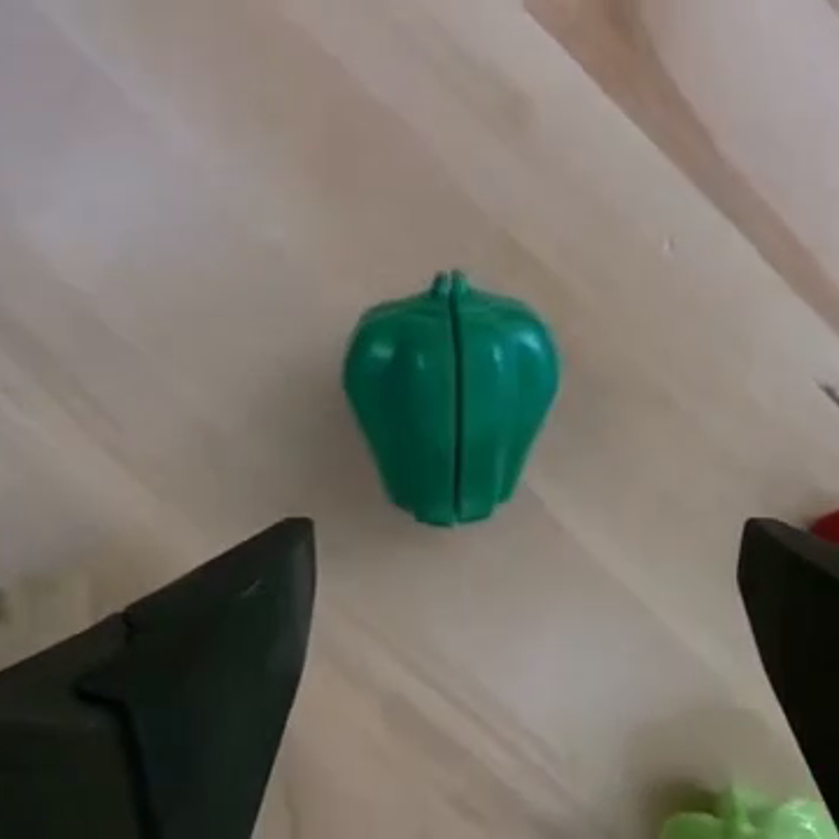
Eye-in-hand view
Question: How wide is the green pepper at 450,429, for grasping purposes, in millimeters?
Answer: 47 mm

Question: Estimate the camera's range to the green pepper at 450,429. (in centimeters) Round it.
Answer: 16 cm

